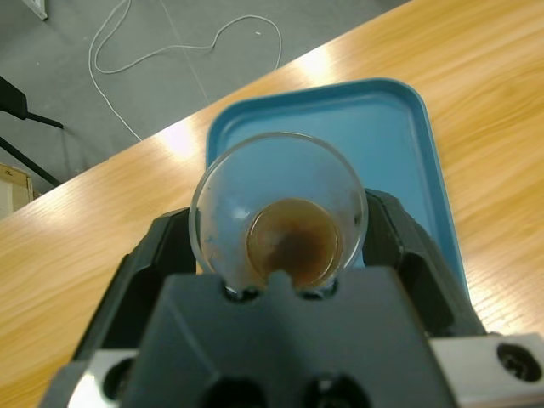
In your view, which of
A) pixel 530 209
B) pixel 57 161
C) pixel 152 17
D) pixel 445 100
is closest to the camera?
pixel 530 209

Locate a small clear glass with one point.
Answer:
[280, 212]

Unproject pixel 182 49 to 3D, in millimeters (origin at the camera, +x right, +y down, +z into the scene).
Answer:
(-508, -911, 1341)

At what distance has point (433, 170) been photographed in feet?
0.572

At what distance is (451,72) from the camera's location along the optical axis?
0.202 metres

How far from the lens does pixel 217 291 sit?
55 mm

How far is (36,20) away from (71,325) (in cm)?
269.0

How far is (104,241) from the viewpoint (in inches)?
8.65

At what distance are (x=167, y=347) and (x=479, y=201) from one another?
0.208m

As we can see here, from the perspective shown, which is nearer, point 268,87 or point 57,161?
point 268,87

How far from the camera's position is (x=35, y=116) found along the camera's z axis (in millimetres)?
1198

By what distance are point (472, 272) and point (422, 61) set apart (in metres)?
0.173

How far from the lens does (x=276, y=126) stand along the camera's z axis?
0.216 m

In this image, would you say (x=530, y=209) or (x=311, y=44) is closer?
(x=530, y=209)

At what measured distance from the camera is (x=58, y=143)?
53.16 inches

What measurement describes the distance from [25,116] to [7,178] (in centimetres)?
44.6

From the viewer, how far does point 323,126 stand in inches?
8.17

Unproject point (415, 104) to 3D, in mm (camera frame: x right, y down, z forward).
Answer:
(103, -87, 189)
